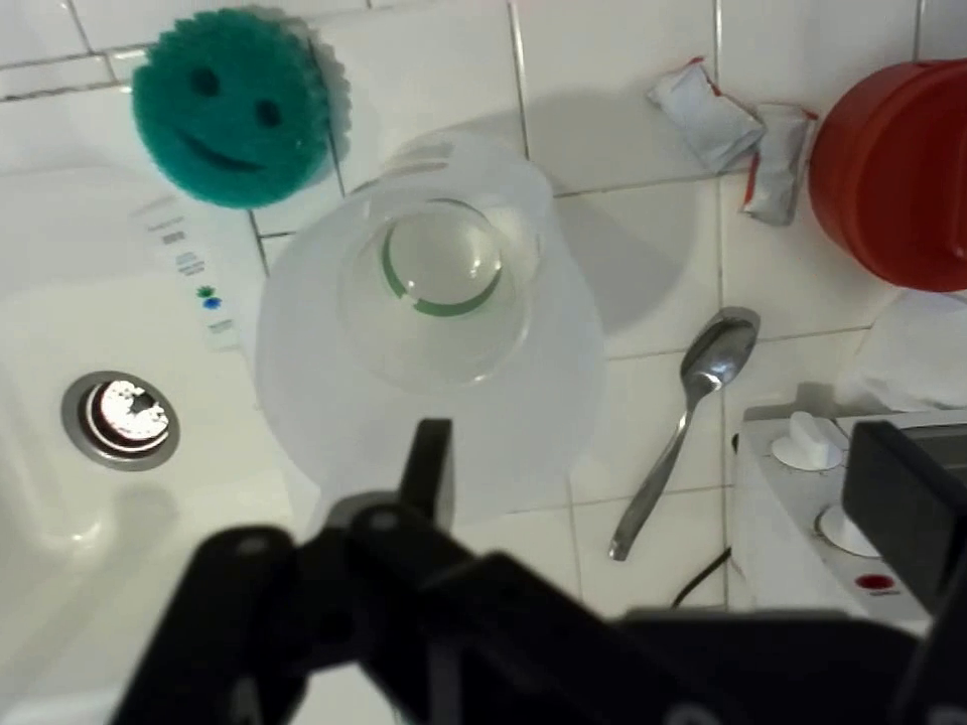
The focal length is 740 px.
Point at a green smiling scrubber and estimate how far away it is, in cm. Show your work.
Location: (229, 92)
Edge pixels: (142, 139), (321, 80)
Size in the image = √((321 - 142)² + (139 - 80)²) = 188 px
Real size ≈ 9.6 cm
Distance = focal length · real size / size in the image = 740 · 9.6 / 188 = 37.8 cm
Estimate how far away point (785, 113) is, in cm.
41.9
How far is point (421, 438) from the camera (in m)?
0.146
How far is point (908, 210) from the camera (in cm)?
38.7
